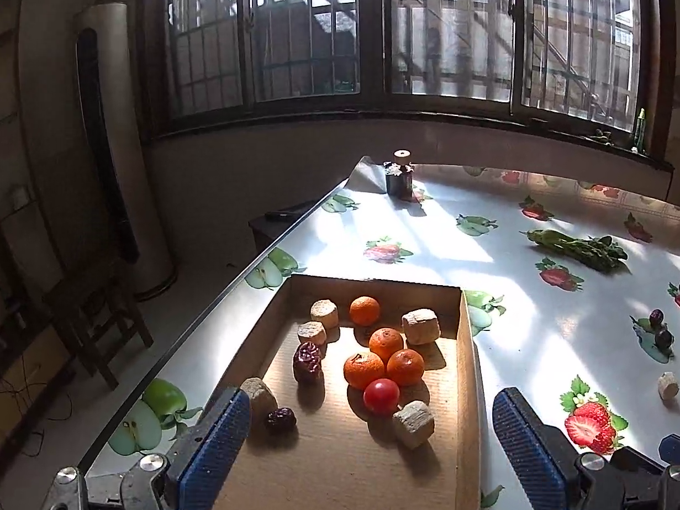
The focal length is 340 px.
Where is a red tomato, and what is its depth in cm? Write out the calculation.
Location: (381, 394)
Edges: (378, 414), (383, 378)
Size in pixels = √((383 − 378)² + (414 − 378)²) = 36 px
Physical size ≈ 3.0 cm
Distance from the camera = focal length × physical size / size in pixels = 340 × 3.0 / 36 = 28.3 cm
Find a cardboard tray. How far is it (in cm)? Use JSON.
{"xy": [335, 501], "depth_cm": 21.3}
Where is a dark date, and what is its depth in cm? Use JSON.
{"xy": [307, 357], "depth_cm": 30.0}
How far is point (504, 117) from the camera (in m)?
1.20
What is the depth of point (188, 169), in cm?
157.5
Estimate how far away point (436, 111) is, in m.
1.27
